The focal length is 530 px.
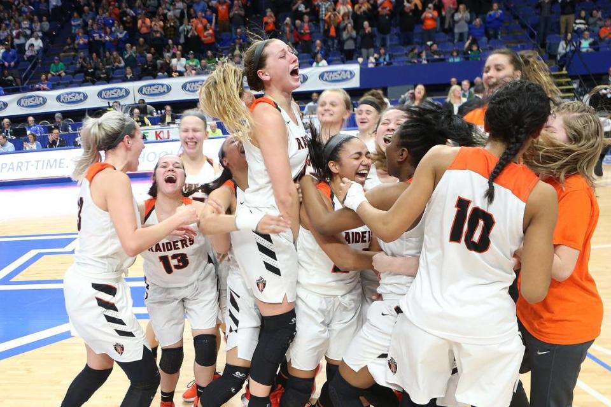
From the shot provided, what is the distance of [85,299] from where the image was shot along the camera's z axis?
9.36 ft

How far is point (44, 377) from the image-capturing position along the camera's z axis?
4.12m

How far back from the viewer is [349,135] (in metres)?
3.02

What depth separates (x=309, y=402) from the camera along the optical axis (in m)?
3.69

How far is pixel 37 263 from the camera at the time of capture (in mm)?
7227

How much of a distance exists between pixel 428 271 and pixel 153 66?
1834 centimetres

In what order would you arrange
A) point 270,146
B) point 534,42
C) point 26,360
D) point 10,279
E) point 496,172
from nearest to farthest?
point 496,172 < point 270,146 < point 26,360 < point 10,279 < point 534,42

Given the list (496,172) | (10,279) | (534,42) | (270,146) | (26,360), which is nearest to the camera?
(496,172)

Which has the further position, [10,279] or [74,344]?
[10,279]

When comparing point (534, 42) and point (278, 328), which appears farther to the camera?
point (534, 42)

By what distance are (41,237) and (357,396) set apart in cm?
738

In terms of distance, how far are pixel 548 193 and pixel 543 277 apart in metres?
0.34

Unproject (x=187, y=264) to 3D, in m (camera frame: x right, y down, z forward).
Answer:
(-0.78, 0.40, 3.46)

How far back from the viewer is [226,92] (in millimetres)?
2738

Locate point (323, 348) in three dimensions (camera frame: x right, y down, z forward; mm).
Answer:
(103, 822, 2982)

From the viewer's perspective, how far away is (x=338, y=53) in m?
18.3

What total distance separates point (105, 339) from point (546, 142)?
243 cm

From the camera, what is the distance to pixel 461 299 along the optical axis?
6.86ft

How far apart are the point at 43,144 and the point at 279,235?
14.5m

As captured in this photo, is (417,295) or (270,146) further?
(270,146)

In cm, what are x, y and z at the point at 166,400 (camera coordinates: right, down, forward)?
(-95, 134, 359)

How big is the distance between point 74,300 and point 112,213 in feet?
1.78

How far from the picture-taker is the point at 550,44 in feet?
54.8
